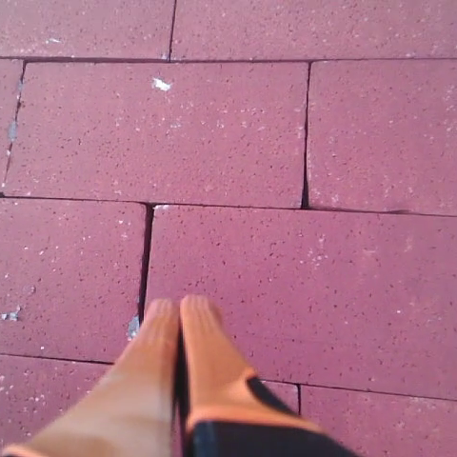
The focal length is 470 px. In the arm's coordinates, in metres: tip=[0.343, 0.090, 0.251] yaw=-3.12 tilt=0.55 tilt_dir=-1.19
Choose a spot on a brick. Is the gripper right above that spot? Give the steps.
Brick: pixel (400, 133)
Where the gripper would land: (243, 299)
Offset right in the picture ≈ 0.114 m
Offset up in the picture ≈ 0.122 m
Picture right, in the arm's axes = (cos(yaw), sin(yaw)) = (cos(-3.12), sin(-3.12)) = (-1.000, -0.022)
Picture up, in the arm's axes = (-sin(yaw), cos(yaw)) = (0.022, -1.000)
Move = offset right * picture right + offset up * picture up = 0.114 * (-1.000, -0.022) + 0.122 * (0.022, -1.000) = (-0.111, -0.125) m
New position = tip + move = (0.343, 0.090) + (-0.111, -0.125) = (0.232, -0.035) m
Distance to move = sqrt((-0.111)^2 + (-0.125)^2) = 0.167 m
Lined up (within 0.02 m)? 0.167 >= 0.02, so no
